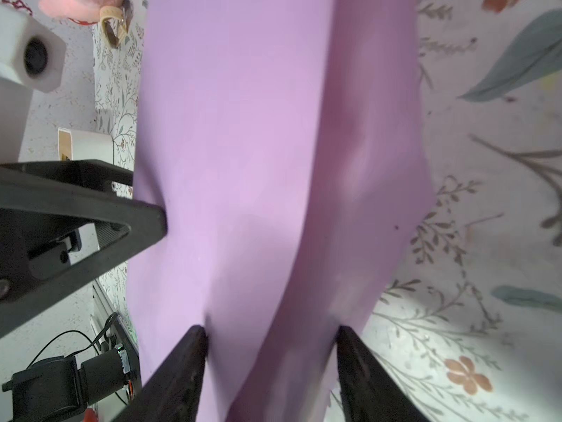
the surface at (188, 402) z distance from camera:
7.8 cm
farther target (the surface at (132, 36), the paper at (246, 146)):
the surface at (132, 36)
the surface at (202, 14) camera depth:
6.8 cm
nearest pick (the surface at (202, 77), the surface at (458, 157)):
the surface at (202, 77)
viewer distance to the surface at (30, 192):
9.1 cm
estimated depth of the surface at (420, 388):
11.5 cm
